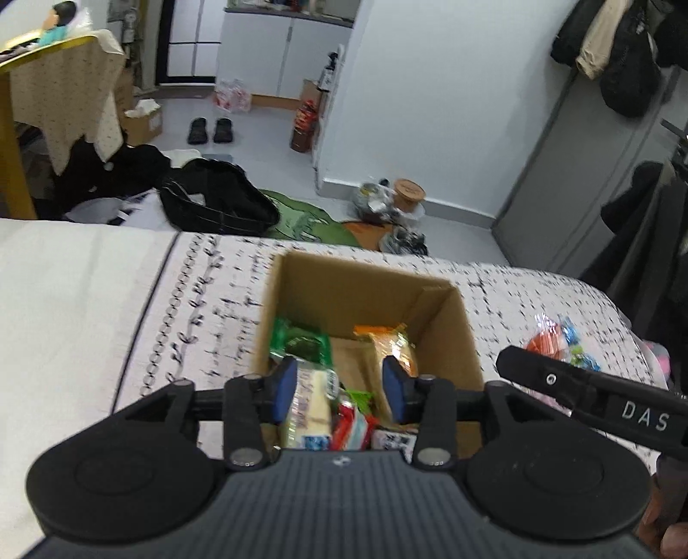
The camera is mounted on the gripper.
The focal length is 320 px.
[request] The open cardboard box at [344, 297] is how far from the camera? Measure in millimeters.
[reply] 274
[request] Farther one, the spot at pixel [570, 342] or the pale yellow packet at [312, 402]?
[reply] spot at pixel [570, 342]
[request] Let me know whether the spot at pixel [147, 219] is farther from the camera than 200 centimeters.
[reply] Nope.
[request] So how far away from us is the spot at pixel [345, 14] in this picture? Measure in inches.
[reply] 69.2
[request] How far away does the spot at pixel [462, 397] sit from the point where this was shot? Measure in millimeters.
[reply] 94
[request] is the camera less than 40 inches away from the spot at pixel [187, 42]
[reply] Nope.
